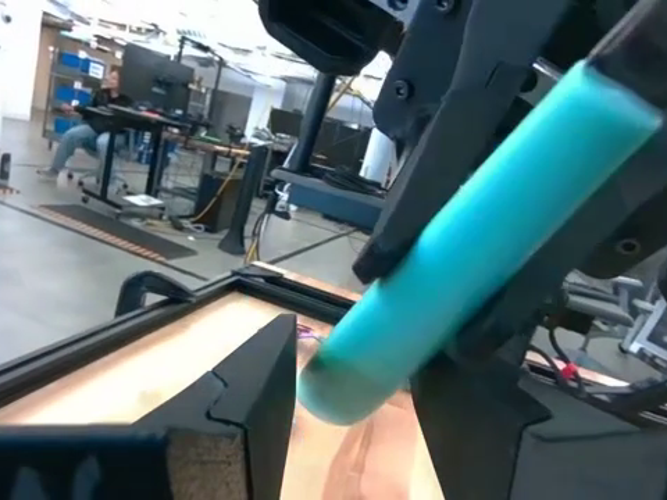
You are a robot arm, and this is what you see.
[request] Using depth, how far is pixel x=434, y=285 from pixel x=324, y=103? Report lengths in inches. Leave out the unit.
[reply] 39.1
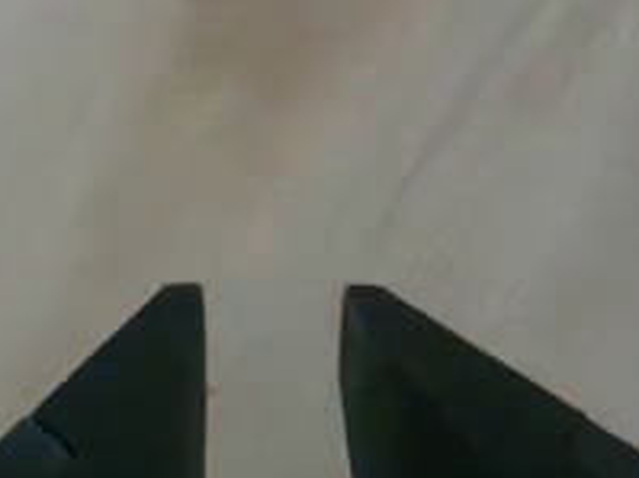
[request] Using depth, how far is pixel x=483, y=117 from pixel x=268, y=190? Report lengths in inches. Leave out the unit.
[reply] 1.6
